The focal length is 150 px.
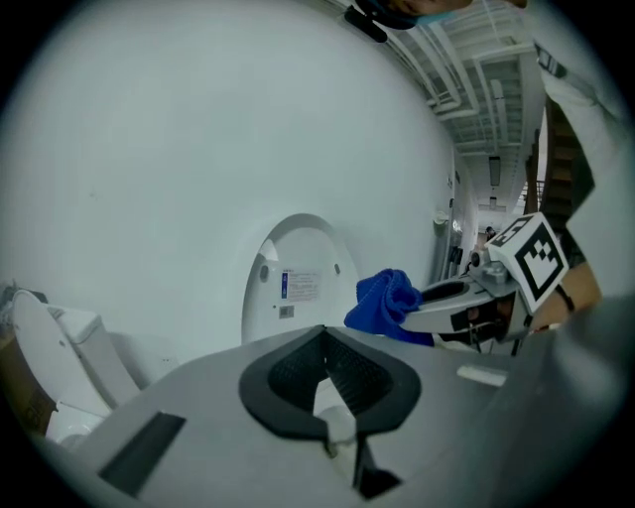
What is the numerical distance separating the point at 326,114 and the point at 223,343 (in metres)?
0.988

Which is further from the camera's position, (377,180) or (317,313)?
(377,180)

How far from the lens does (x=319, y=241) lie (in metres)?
0.537

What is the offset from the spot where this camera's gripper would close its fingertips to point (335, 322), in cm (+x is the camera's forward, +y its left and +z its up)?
(44.8, -6.0, -22.4)

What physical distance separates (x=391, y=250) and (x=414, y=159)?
0.729 meters

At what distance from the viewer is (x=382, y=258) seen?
0.838 m

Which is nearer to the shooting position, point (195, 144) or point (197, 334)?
point (195, 144)

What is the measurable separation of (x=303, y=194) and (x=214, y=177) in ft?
0.987

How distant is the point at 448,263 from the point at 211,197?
66.32 inches

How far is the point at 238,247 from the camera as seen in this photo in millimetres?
438

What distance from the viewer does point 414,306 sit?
0.136 m

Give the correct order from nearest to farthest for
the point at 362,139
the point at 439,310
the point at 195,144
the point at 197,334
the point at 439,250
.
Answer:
1. the point at 439,310
2. the point at 195,144
3. the point at 197,334
4. the point at 362,139
5. the point at 439,250

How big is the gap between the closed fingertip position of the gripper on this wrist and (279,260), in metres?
0.365

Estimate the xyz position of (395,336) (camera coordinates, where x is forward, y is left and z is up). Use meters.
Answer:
(0.140, -0.083, -0.092)

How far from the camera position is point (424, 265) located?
1.240m

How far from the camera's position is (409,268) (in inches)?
41.88

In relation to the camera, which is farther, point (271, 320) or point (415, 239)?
point (415, 239)

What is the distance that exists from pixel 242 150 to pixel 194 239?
0.316 m

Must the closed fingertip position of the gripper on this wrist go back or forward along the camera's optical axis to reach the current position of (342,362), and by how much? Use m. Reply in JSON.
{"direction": "back", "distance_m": 0.028}

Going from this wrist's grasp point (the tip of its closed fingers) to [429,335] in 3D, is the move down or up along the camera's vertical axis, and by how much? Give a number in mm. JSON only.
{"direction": "down", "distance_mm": 39}

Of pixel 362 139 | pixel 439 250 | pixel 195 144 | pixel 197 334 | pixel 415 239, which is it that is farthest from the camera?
pixel 439 250

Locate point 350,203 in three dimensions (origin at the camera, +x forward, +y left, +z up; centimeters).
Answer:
(64.7, -14.4, 22.1)

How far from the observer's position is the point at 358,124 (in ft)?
1.963

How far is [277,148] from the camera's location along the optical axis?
1.471ft

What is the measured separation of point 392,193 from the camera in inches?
31.43

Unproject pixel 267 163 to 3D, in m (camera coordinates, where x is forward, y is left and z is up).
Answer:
(0.444, 0.171, 0.301)

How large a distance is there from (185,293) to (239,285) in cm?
17.4
